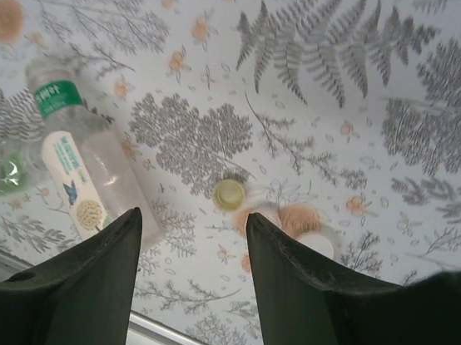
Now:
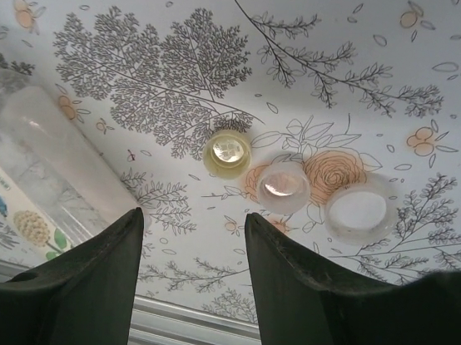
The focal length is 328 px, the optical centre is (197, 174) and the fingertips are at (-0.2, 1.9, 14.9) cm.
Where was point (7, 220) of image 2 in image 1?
[72, 208]
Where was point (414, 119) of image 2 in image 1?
[350, 190]
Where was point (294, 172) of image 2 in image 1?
[272, 216]
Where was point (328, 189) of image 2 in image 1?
[294, 232]
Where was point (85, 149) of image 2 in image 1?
[130, 178]
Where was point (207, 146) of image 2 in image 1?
[216, 189]
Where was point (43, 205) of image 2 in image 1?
[103, 199]
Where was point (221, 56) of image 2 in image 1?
[235, 133]
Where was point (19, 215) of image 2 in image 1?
[83, 203]
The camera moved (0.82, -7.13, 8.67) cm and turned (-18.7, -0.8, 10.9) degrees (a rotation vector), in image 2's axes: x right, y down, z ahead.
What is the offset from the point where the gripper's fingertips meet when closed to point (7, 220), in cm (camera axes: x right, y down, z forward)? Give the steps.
Same point in image 1: (72, 208)
Lens distortion: small
Corrected for the turn = (72, 208) rotated by (18.7, 0.8, -10.9) degrees = (75, 123)
Parallax in y = 123 - 220 = -97 px
Pixels from centre = 123 - 174 = -51 px
Depth = (focal length * move down - pixels from centre * move ahead) / parallax = (328 * (-7.13) - (-51) * 8.67) / (-97) = (-2338.64 - (-442.17)) / (-97) = -1896.47 / (-97) = 19.6 cm
Right of the camera = (x - centre x) * depth / focal length = (7 - 197) * 19.6 / 328 = -11.4 cm
Down from the camera = (y - centre y) * depth / focal length = (220 - 174) * 19.6 / 328 = 2.7 cm
Offset = (right, down, depth) - fingertips = (-11.4, 2.7, 19.6) - (-0.2, 1.9, 14.9) = (-11.2, 0.8, 4.7) cm
Would the fingertips close on that exact spot? no
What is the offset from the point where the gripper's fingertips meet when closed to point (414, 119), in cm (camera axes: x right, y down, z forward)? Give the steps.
Same point in image 1: (350, 190)
Lens distortion: small
Corrected for the turn = (350, 190) rotated by (18.7, 0.8, -10.9) degrees = (354, 49)
Parallax in y = 49 - 119 = -70 px
Pixels from centre = 49 - 174 = -125 px
Depth = (focal length * move down - pixels from centre * move ahead) / parallax = (328 * (-7.13) - (-125) * 8.67) / (-70) = (-2338.64 - (-1083.75)) / (-70) = -1254.89 / (-70) = 17.9 cm
Right of the camera ≈ 12.0 cm
Down from the camera ≈ -3.1 cm
Offset = (right, down, depth) - fingertips = (12.0, -3.1, 17.9) - (-0.2, 1.9, 14.9) = (12.2, -5.0, 3.0) cm
Would the fingertips close on that exact spot? no
